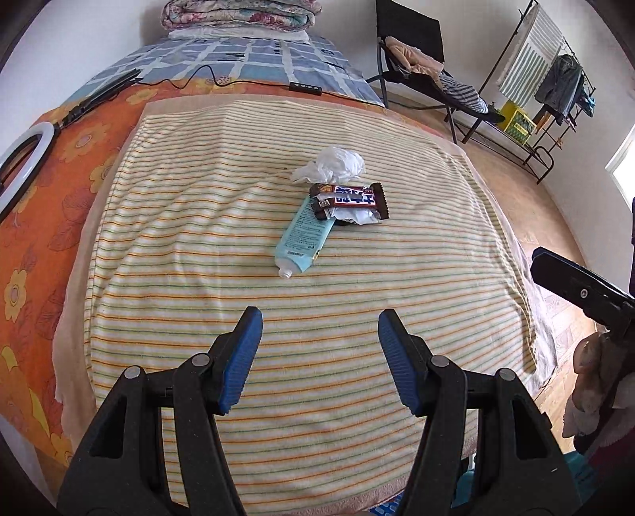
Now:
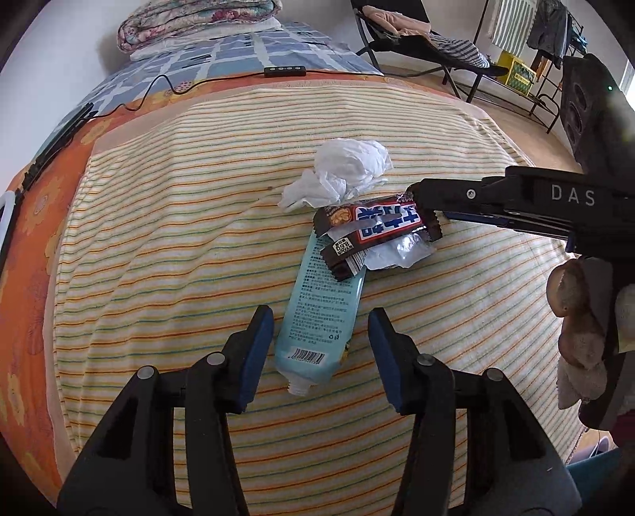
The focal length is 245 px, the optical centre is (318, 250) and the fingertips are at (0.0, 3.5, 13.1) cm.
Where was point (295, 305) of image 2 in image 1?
[290, 230]
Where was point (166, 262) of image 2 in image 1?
[213, 195]
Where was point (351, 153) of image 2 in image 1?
[339, 156]
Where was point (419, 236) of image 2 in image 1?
[372, 213]
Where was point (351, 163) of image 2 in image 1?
[338, 162]
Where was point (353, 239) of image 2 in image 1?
[331, 201]
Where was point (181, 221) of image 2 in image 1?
[225, 174]
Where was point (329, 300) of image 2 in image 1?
[311, 229]
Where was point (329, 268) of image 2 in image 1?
[314, 214]
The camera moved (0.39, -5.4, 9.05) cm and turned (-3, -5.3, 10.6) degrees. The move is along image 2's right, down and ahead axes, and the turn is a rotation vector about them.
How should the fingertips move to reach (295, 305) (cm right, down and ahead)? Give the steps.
In image 1: (290, 230)
Lens distortion: small
Without the rotation = (290, 230) rotated by (3, 5.3, -10.6) degrees = (308, 221)
Shift in y = 221 - 305 = -84 px
Pixels from centre = 221 - 250 = -29 px
Depth = (focal length * move down - pixels from centre * move ahead) / shift = (245 * (-5.4) - (-29) * 9.05) / (-84) = (-1323 - (-262.45)) / (-84) = -1060.55 / (-84) = 12.6 cm
Right of the camera = (x - centre x) * depth / focal length = (295 - 318) * 12.6 / 245 = -1.2 cm
Down from the camera = (y - centre y) * depth / focal length = (305 - 250) * 12.6 / 245 = 2.8 cm
Offset = (right, down, depth) - fingertips = (-1.2, 2.8, 12.6) - (0.0, 3.5, 13.1) = (-1.2, -0.7, -0.5) cm
Between the fingers? yes
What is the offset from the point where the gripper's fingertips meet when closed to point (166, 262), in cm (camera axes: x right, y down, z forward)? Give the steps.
In image 1: (213, 195)
Lens distortion: too large to triangulate
Depth by eye ~ 13.0 cm
Right of the camera ~ -9.3 cm
Down from the camera ~ 0.7 cm
Offset = (right, down, depth) - fingertips = (-9.3, 0.7, 13.0) - (0.0, 3.5, 13.1) = (-9.3, -2.8, -0.1) cm
Between the fingers? no
